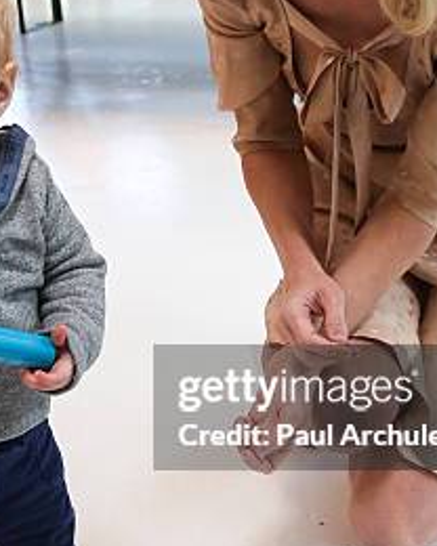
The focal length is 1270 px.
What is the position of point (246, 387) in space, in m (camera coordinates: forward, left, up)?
(1.61, -0.04, -0.14)

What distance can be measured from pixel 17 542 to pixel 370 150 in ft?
1.81

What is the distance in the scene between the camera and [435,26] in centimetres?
121

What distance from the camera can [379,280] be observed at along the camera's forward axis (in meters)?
1.30

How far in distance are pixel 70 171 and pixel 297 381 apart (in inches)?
51.6

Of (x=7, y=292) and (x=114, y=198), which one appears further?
(x=114, y=198)

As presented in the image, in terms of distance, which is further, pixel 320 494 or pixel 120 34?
pixel 120 34

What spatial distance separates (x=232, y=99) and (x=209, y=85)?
1902 mm

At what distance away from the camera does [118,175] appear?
8.25 feet

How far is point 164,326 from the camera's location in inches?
70.9

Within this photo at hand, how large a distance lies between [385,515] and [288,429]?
0.48 ft

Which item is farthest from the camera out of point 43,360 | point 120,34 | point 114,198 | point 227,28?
point 120,34

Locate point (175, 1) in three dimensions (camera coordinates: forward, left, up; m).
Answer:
(4.61, 0.16, 1.00)

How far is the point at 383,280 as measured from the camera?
1300mm

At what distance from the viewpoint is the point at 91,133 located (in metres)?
2.86

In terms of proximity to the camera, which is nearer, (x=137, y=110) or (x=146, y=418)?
(x=146, y=418)

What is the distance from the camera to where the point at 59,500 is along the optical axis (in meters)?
1.11

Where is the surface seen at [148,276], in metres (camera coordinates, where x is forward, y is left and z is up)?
(1.98, 0.11, 0.00)

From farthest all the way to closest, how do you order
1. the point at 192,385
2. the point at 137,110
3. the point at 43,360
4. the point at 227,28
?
the point at 137,110 > the point at 192,385 > the point at 227,28 > the point at 43,360

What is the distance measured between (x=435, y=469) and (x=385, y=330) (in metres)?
0.15

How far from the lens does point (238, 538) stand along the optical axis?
1.31 m

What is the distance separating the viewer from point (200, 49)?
12.2 feet

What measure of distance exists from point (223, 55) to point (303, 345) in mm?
329
